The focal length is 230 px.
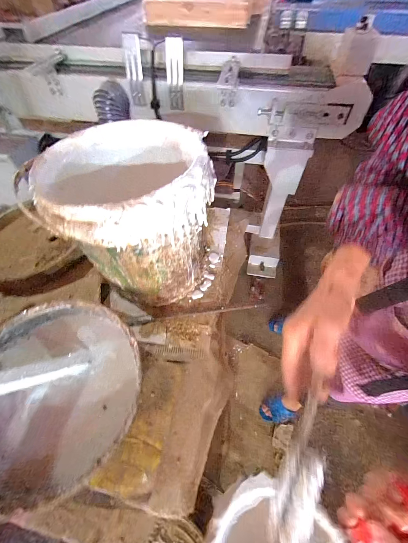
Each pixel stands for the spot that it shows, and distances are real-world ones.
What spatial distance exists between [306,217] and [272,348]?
3.034 ft

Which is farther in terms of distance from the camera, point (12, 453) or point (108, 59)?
point (108, 59)

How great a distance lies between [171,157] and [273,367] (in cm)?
96.2

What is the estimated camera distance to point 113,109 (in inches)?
29.68

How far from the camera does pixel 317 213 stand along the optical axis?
60.24 inches

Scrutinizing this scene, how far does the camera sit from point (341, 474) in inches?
33.10

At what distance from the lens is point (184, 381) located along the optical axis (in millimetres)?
404

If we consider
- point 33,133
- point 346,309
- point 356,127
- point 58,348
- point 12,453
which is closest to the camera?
point 346,309

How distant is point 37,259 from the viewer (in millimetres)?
534

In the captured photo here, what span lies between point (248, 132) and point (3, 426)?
999mm

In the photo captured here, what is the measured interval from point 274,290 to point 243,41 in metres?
1.170

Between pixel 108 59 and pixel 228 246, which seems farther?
pixel 108 59

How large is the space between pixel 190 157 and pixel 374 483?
53.3cm

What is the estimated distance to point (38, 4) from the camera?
1447 mm

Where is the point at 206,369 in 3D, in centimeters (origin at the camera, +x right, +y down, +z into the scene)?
(0.5, 18.8, 43.7)

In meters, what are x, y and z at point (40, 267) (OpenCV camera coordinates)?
(-0.365, -0.008, 0.510)

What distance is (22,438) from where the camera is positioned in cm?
32.9

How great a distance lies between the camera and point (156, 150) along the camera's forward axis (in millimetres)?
445

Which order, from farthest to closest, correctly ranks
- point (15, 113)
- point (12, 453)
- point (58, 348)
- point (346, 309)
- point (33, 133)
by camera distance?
point (33, 133)
point (15, 113)
point (58, 348)
point (12, 453)
point (346, 309)

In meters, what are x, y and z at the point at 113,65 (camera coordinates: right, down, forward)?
(-0.316, -0.717, 0.794)

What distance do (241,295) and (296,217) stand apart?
72.7cm

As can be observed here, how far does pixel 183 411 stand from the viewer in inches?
15.02
